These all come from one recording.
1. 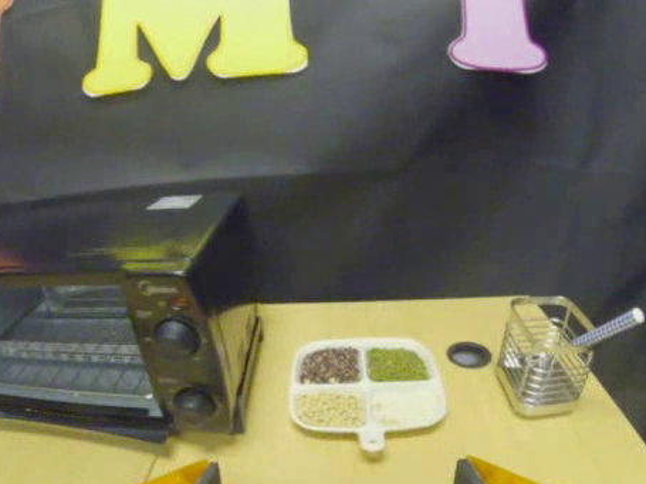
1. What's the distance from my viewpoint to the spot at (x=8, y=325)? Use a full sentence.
Along the camera's viewing axis, the spot at (x=8, y=325) is 48.1 cm out.
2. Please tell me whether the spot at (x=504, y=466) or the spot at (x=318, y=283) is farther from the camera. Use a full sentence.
Looking at the spot at (x=504, y=466) and the spot at (x=318, y=283), the one further back is the spot at (x=318, y=283).
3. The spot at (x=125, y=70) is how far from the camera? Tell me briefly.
The depth at the spot at (x=125, y=70) is 63.4 cm.
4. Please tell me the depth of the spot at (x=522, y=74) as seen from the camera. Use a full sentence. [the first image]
Along the camera's viewing axis, the spot at (x=522, y=74) is 62.5 cm out.
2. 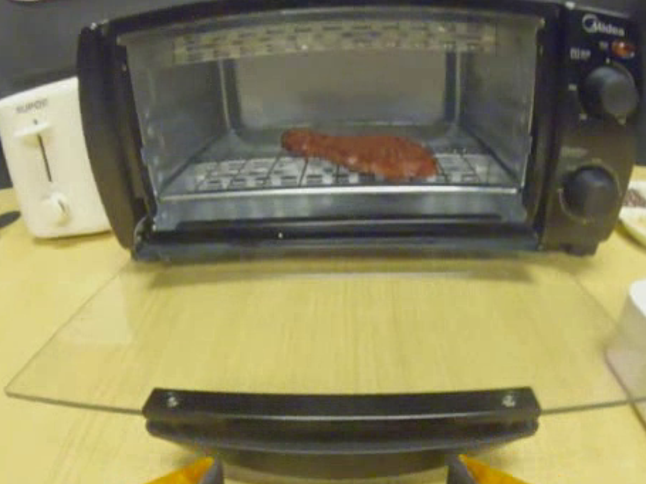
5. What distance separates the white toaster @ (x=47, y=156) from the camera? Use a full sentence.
Along the camera's viewing axis, the white toaster @ (x=47, y=156) is 33.6 cm out.
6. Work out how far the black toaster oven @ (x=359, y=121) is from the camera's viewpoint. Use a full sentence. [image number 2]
Seen from the camera, the black toaster oven @ (x=359, y=121) lies at a depth of 47.9 cm.
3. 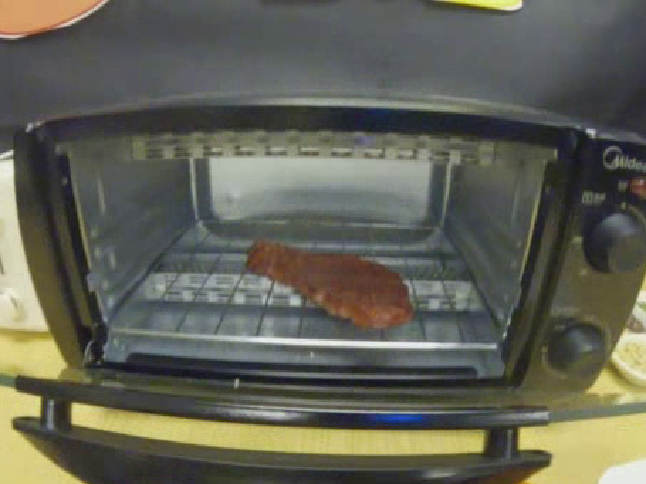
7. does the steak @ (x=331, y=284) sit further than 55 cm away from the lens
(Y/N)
N.
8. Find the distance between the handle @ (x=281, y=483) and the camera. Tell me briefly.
The handle @ (x=281, y=483) sits 8.2 cm from the camera.
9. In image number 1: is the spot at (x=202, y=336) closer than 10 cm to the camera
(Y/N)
N.
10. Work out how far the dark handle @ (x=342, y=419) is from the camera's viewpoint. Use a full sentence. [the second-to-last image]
The dark handle @ (x=342, y=419) lies at roughly 13.6 cm from the camera.
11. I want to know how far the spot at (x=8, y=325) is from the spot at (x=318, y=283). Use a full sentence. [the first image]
In the real scene, the spot at (x=8, y=325) and the spot at (x=318, y=283) are separated by 47.9 cm, point to point.
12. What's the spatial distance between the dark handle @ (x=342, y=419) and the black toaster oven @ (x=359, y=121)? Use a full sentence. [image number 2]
Measured in 3D, the distance from the dark handle @ (x=342, y=419) to the black toaster oven @ (x=359, y=121) is 40.7 cm.
